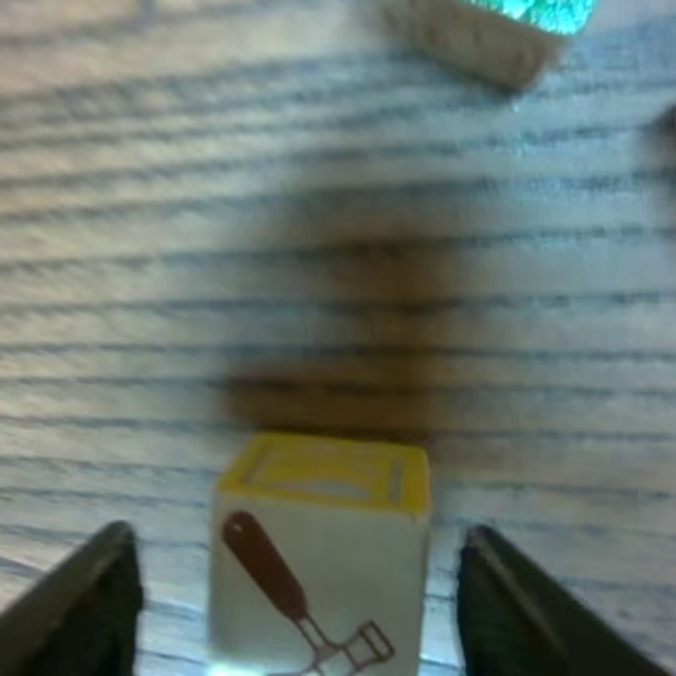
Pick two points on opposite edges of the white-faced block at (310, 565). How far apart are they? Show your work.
True span ≈ 2.7 cm
Edges: (212, 563), (423, 568)
Span in pixels = √((423 - 212)² + (568 - 563)²) = 211 px
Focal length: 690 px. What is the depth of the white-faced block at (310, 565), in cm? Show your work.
Depth = focal length · true span / span in pixels = 690 · 2.7 / 211 = 8.8 cm
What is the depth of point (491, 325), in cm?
11.3
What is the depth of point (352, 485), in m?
0.094
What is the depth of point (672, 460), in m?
0.111
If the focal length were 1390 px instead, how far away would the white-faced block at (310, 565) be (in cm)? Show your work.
Depth = focal length · true span / span in pixels = 1390 · 2.7 / 211 = 17.8 cm
